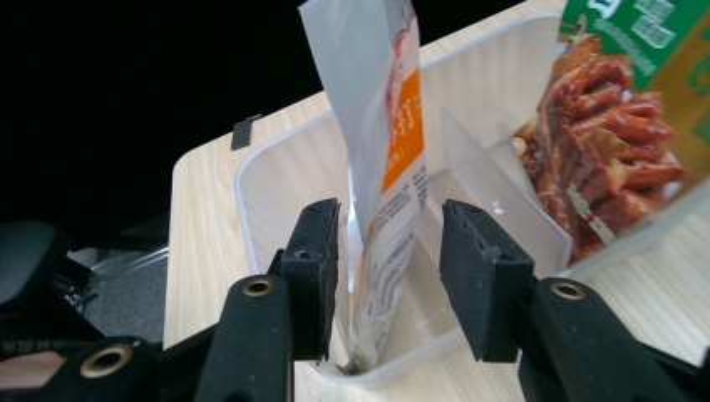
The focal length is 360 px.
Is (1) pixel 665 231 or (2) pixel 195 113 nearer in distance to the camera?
(1) pixel 665 231

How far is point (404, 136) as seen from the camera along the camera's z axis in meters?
0.171

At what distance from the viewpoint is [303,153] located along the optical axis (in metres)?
0.253

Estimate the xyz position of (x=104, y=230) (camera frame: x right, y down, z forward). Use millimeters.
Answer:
(-770, 87, 1115)

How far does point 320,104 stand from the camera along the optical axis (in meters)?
0.405

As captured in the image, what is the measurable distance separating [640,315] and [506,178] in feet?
0.342

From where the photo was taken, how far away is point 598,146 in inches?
7.12

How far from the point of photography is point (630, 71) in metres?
0.167

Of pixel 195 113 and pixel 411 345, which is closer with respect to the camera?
pixel 411 345

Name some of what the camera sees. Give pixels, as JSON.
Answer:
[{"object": "orange-white pouch", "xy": [387, 166]}]

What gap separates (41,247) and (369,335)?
0.984 feet

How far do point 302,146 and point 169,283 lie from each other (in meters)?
0.173

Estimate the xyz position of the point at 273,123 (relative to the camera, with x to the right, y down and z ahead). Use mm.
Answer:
(-90, -89, 408)

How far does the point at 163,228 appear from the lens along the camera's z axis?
1279 mm

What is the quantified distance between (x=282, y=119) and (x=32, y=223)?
25.0 cm

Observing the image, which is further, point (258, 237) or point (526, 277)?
point (258, 237)

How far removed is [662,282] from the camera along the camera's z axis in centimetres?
20.7

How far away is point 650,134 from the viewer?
152 mm
